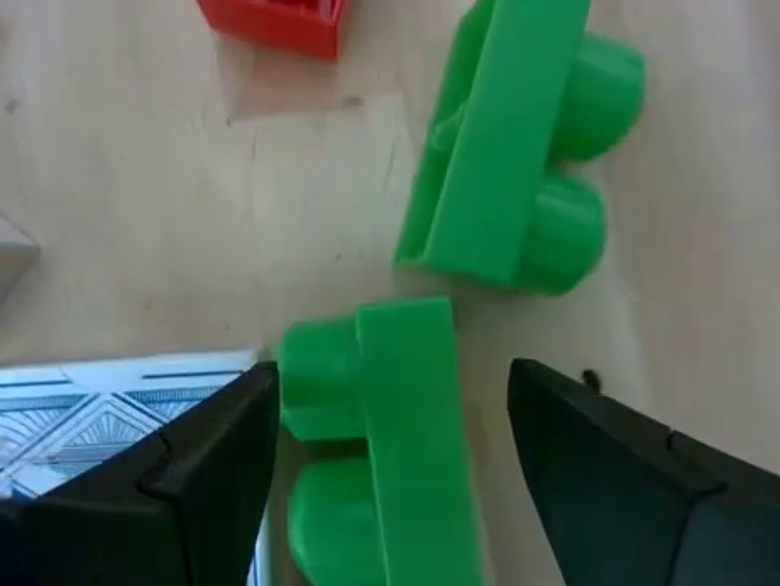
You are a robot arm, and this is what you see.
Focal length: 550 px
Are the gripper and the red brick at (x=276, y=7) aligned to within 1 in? no
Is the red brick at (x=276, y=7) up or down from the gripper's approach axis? The gripper should go up.
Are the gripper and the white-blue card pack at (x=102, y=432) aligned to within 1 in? no
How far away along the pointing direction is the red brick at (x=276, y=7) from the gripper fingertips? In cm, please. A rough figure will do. 3 cm along the approach axis.
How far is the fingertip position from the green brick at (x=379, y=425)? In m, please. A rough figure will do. Roughly 0.01 m.
